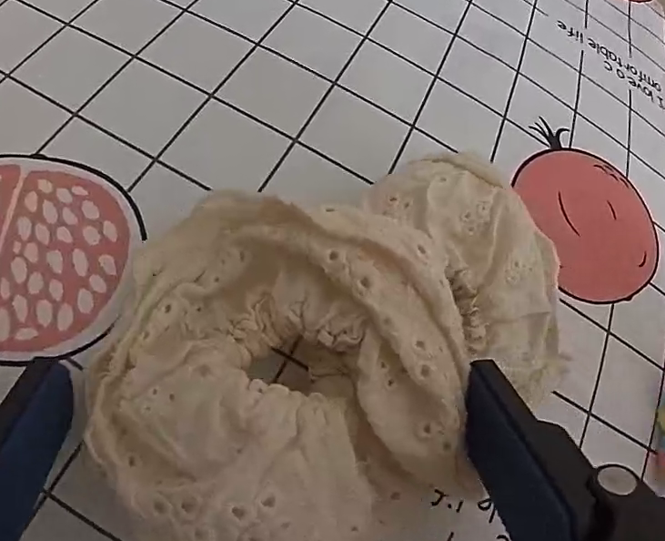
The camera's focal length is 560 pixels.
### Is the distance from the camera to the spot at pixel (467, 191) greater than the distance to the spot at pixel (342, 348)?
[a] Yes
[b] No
[a] Yes

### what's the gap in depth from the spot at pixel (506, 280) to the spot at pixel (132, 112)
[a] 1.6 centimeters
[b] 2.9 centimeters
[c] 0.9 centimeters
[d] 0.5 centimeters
[b] 2.9 centimeters

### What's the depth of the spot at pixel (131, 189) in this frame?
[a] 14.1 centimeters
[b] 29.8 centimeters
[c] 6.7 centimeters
[a] 14.1 centimeters

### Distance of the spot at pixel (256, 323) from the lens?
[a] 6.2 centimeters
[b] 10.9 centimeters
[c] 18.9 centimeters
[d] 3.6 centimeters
[b] 10.9 centimeters

